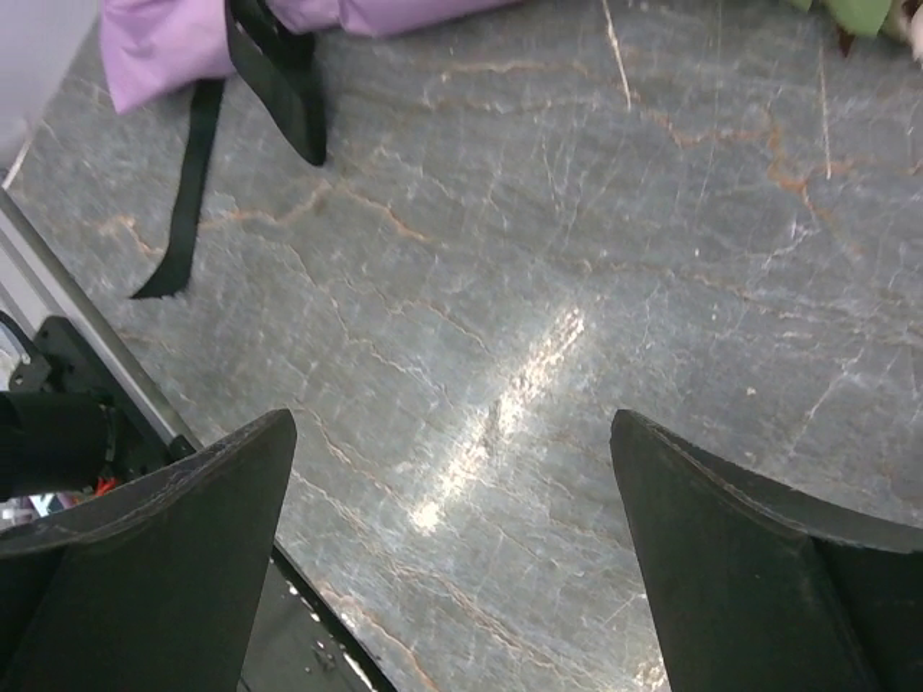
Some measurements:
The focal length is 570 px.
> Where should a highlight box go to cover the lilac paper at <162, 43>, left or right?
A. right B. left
B
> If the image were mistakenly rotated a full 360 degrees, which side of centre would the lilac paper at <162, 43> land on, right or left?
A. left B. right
A
